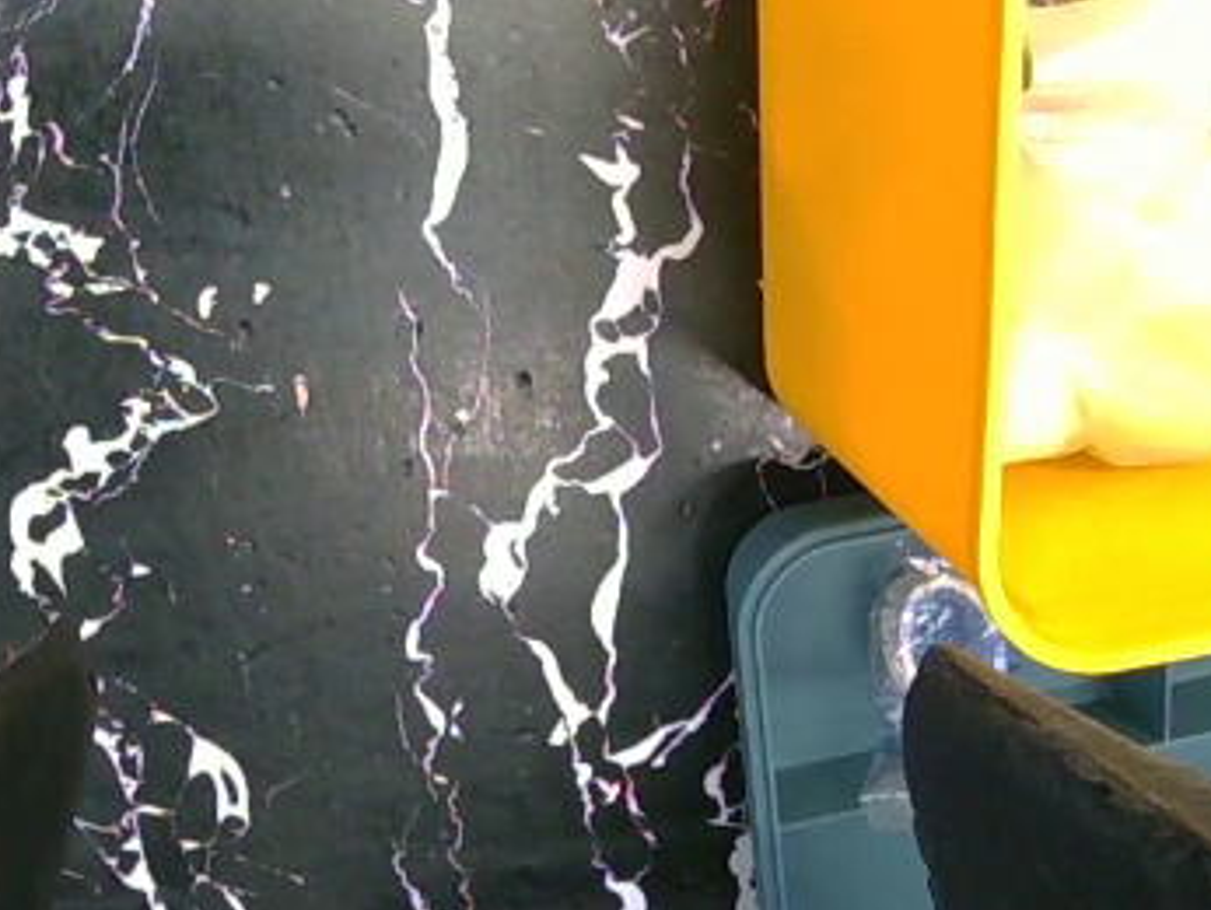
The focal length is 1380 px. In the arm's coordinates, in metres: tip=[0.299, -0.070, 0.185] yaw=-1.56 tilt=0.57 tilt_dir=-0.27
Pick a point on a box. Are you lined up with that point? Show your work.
Box: at (883, 159)
Spot straight below the gripper: (374, 326)
Gap right in the image ~ 0.079 m
Gap up in the image ~ 0.043 m
Image right, in the arm's axes = (cos(yaw), sin(yaw)) = (cos(-1.56), sin(-1.56)) = (0.011, -1.000)
Image up, in the arm's axes = (-sin(yaw), cos(yaw)) = (1.000, 0.011)
Move = gap right * image right + gap up * image up = 0.079 * (0.011, -1.000) + 0.043 * (1.000, 0.011) = (0.044, -0.079) m
Target = tip + move = (0.299, -0.070) + (0.044, -0.079) = (0.343, -0.149) m
Length of the move = sqrt(0.044**2 + (-0.079)**2) = 0.090 m
Lined up (within 0.02 m)? 0.090 >= 0.02, so no
